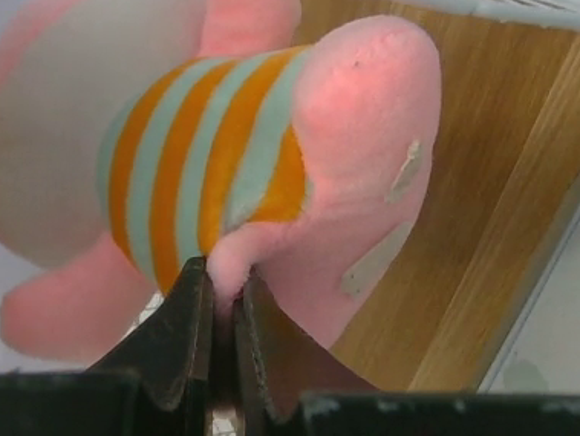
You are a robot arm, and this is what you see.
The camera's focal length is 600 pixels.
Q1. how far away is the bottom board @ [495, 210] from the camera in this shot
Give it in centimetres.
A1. 21.0 cm

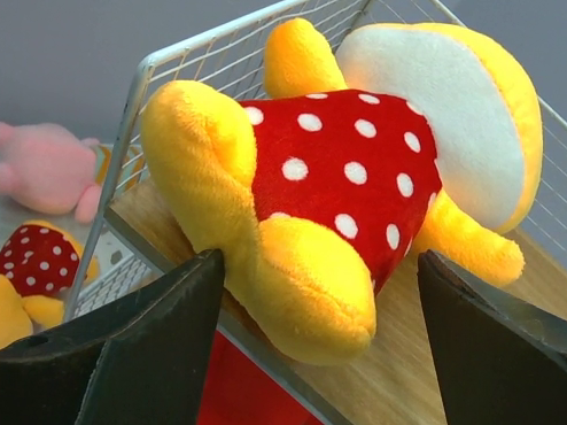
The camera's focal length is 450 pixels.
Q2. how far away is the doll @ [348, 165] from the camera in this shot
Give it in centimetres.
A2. 14.6 cm

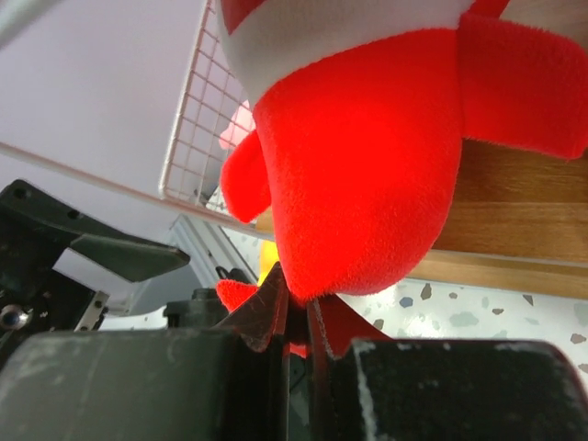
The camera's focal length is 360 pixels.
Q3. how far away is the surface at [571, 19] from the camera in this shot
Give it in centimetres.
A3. 14.4 cm

